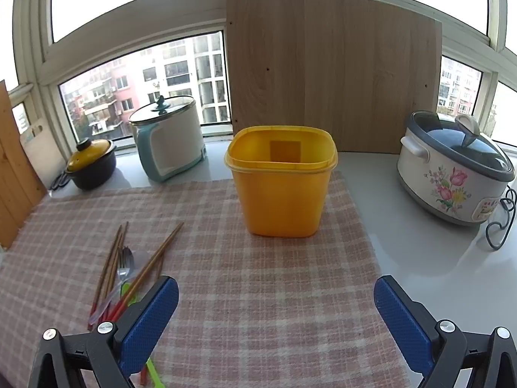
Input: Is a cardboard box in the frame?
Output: Nope.
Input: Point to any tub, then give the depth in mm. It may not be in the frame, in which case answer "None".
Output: x=281, y=189, 291 mm
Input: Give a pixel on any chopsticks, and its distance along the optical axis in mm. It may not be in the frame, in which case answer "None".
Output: x=145, y=272, 307 mm
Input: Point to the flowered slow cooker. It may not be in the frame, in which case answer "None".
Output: x=455, y=170
